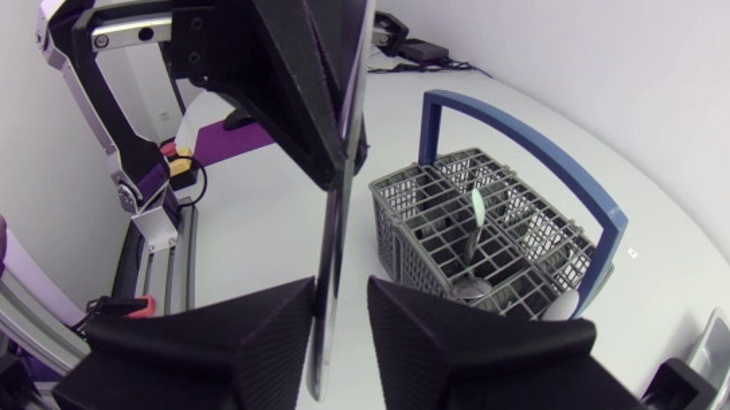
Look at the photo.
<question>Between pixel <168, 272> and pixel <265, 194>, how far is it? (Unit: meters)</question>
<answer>0.222 meters</answer>
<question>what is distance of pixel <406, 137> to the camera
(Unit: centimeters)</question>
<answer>61.7 centimeters</answer>
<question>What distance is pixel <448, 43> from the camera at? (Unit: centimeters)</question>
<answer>102.3 centimeters</answer>
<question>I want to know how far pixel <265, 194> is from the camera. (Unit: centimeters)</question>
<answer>51.7 centimeters</answer>
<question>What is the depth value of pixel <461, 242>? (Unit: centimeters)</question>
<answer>24.7 centimeters</answer>
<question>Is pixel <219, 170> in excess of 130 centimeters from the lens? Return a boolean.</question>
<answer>false</answer>
